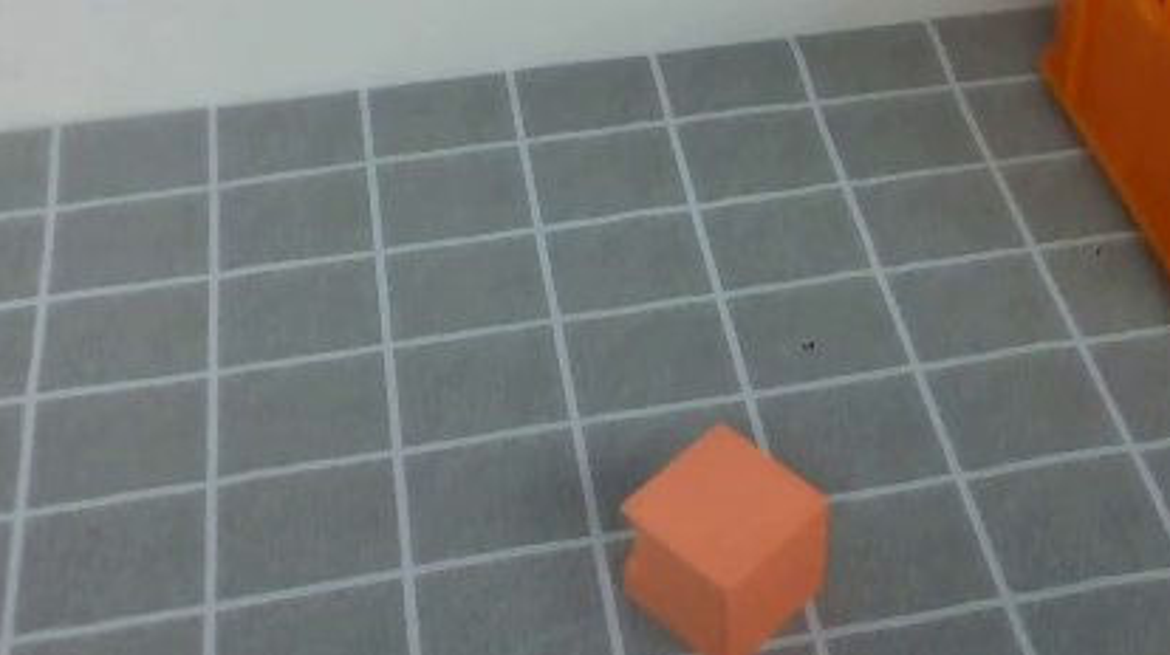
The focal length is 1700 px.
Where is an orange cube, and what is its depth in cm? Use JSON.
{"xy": [727, 543], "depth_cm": 41.3}
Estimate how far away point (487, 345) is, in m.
0.51
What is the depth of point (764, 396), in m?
0.50
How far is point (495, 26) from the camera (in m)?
0.59
